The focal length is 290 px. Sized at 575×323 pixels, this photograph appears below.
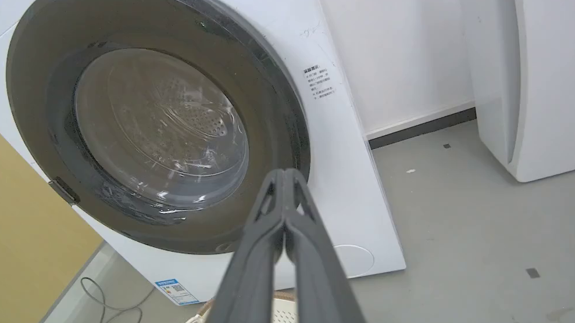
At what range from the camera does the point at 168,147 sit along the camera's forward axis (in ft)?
1.752

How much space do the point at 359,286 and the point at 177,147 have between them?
49.4cm

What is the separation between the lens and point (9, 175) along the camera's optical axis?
94.3 cm

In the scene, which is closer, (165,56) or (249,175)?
(165,56)

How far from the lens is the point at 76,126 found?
18.82 inches

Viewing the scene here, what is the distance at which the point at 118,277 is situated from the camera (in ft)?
3.583

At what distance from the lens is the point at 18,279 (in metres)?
0.907

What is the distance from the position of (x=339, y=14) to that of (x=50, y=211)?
1236 millimetres

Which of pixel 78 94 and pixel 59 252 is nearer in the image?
pixel 78 94

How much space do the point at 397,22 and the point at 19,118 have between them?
2.946 ft

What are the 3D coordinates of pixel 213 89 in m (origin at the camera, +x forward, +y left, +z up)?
(0.443, 0.115, 0.113)

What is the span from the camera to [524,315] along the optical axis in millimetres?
484

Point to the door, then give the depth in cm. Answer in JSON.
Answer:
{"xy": [42, 94], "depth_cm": 42.4}

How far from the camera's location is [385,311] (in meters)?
0.587

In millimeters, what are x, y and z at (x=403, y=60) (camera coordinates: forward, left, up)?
(868, -349, 305)

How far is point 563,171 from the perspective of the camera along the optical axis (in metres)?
0.643

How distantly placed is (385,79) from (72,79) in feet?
2.648
